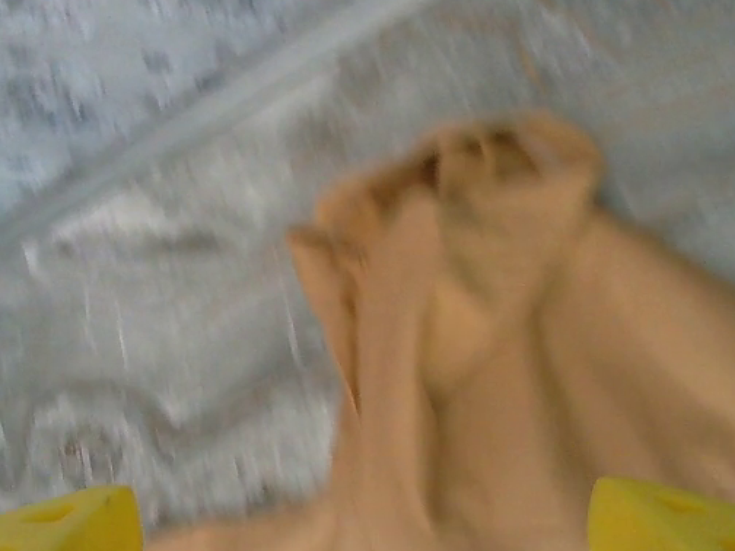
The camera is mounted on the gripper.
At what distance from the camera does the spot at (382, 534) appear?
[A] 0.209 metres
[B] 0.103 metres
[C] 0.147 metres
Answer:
[A]
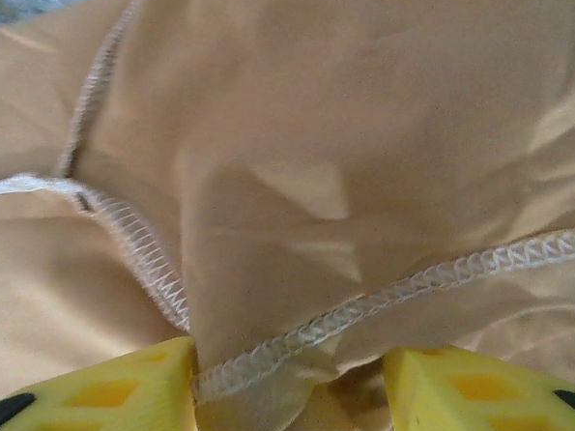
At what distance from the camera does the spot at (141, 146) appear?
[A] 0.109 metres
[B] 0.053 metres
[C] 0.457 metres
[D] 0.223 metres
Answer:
[A]
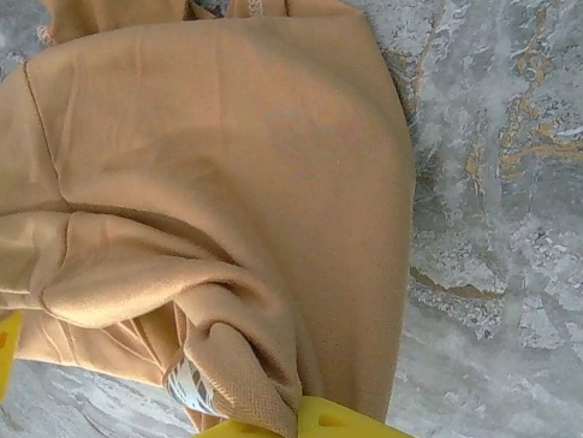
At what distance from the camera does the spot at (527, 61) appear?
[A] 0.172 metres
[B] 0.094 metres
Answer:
[A]
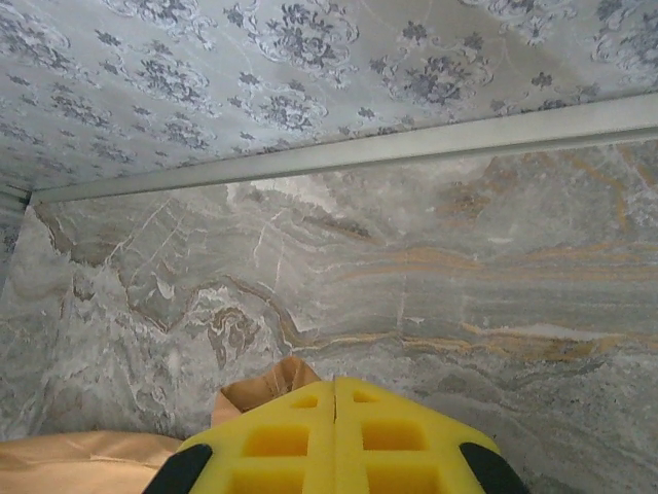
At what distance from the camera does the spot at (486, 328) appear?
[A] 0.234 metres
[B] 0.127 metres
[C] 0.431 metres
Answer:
[A]
